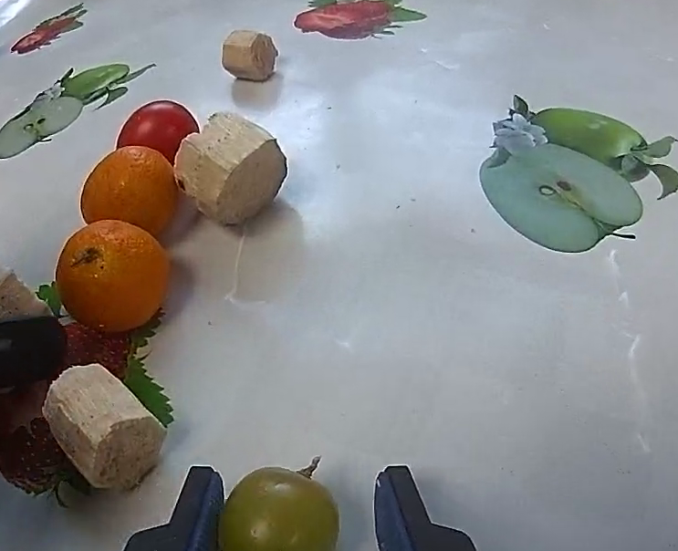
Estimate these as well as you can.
> Need to know if pixel (261, 403) is further from the camera than the green plum near (279, 528).
Options: Yes | No
Yes
> i need the depth for the oranges near (112, 275)
Options: 14.9 cm | 30.4 cm | 7.3 cm | 61.8 cm
14.9 cm
> Please tell me the depth of pixel (203, 129) as seen from the camera.
Options: 12.2 cm | 17.9 cm
17.9 cm
> Distance of the green plum near (279, 528) relative to pixel (380, 259)?
Options: 5.7 cm | 3.5 cm | 15.5 cm | 9.4 cm
9.4 cm
> Check whether the distance from the camera to pixel (617, 445) exceeds 23 cm.
Options: Yes | No
No
> What is the depth value of pixel (613, 250)?
Options: 35.7 cm | 8.0 cm | 3.8 cm | 16.9 cm
16.9 cm
